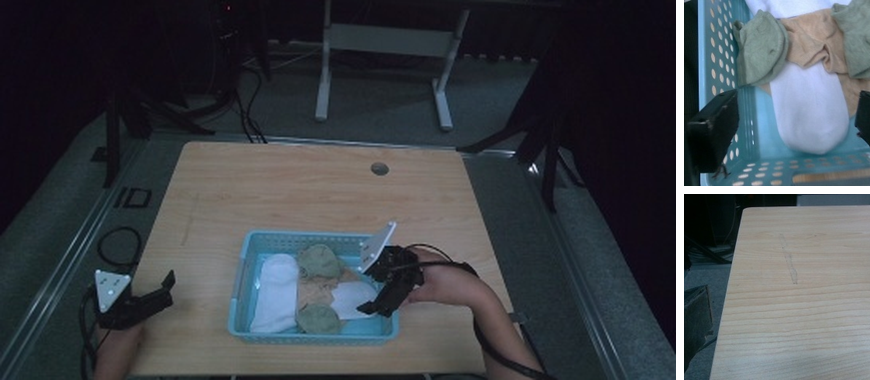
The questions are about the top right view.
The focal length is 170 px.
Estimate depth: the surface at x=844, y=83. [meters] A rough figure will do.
0.20 meters

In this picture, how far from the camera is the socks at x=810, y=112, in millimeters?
181 millimeters

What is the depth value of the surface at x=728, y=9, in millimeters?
206 millimeters

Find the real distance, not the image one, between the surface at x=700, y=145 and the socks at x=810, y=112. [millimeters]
134 millimeters

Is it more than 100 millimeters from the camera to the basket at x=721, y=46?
yes

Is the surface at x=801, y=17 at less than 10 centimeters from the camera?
no

